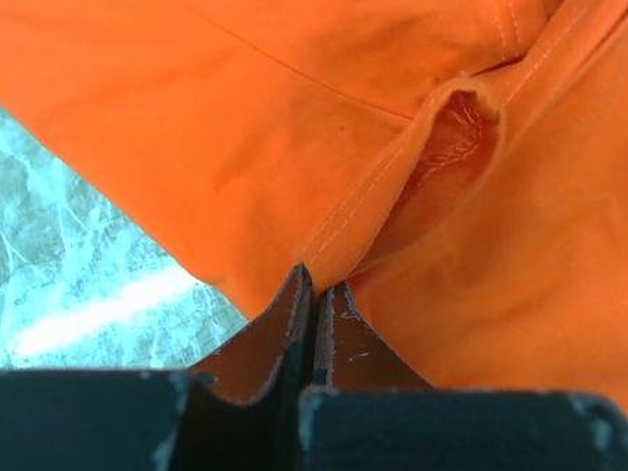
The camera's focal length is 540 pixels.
Q1. Please give distance of the orange t-shirt at (250,90) from the spot at (491,309). (Unit: inches)
A1. About 4.6 inches.

Q2. Find the distance between the orange t-shirt at (250,90) and the camera. (Unit: inches)
A2. About 7.6 inches.

Q3. Compute the depth of the spot at (520,169) in camera coordinates. (Unit: inches)
A3. About 7.3 inches.

Q4. For this image, determine the depth of the spot at (559,200). (Unit: inches)
A4. About 7.5 inches.

Q5. Using depth, how far is the spot at (377,269) from the spot at (225,46) (inches)?
A5. About 3.8 inches.

Q6. Quick one: depth of the spot at (487,45) (inches)?
A6. About 7.6 inches.

Q7. Estimate depth: the spot at (225,46). (Unit: inches)
A7. About 7.6 inches.

Q8. Report the depth value at the spot at (377,269). (Unit: inches)
A8. About 7.1 inches.

